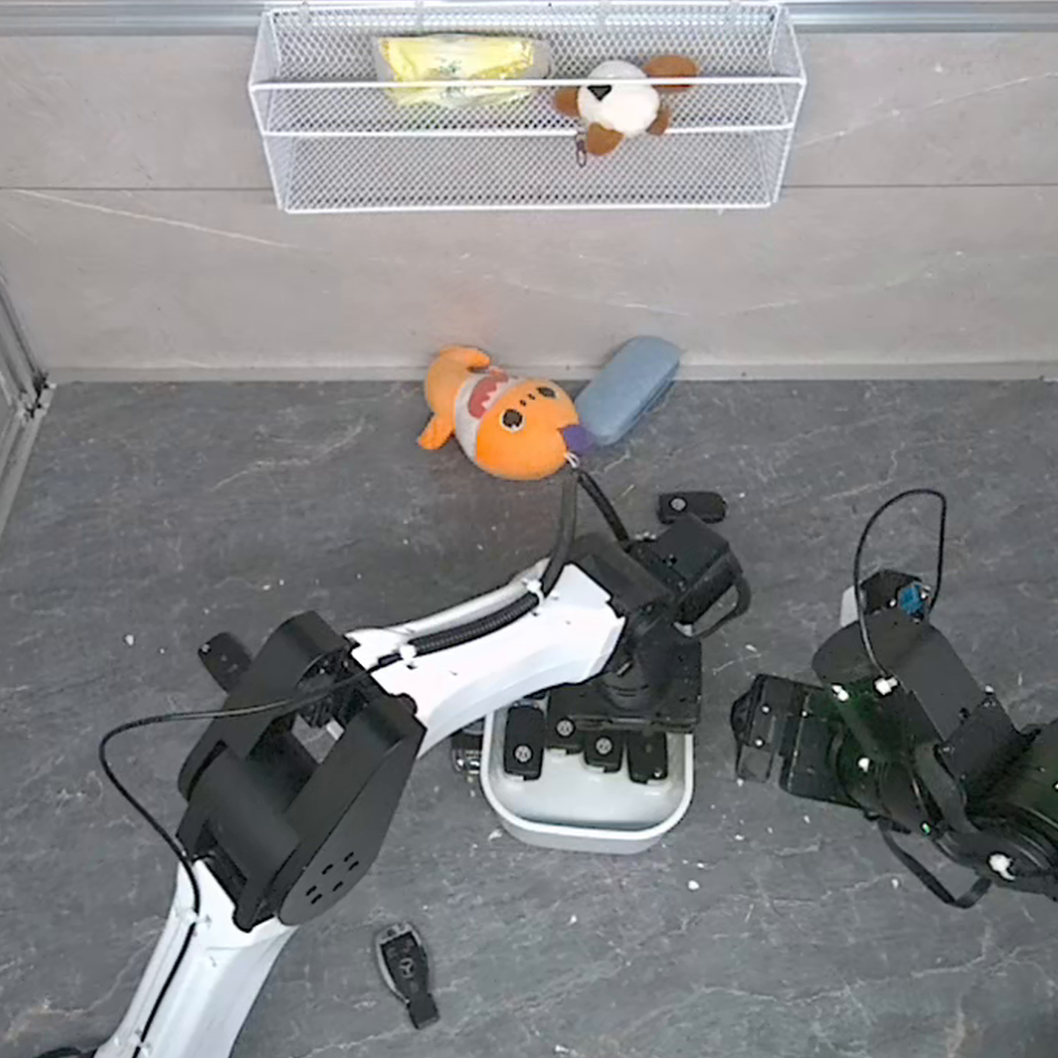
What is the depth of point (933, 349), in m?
1.25
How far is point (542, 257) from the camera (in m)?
1.15
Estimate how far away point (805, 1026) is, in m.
0.81
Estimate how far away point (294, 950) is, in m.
0.85
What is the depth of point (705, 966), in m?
0.84
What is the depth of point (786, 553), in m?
1.08
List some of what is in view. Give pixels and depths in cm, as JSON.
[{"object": "blue grey pouch", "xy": [632, 374], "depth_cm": 120.1}, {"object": "orange plush toy", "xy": [519, 428], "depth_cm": 107.2}, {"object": "yellow item in basket", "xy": [417, 70], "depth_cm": 85.5}, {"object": "brown white plush dog", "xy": [618, 99], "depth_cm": 87.2}, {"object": "black silver key front", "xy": [403, 956], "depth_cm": 83.4}]
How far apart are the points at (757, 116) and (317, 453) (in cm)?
54.6
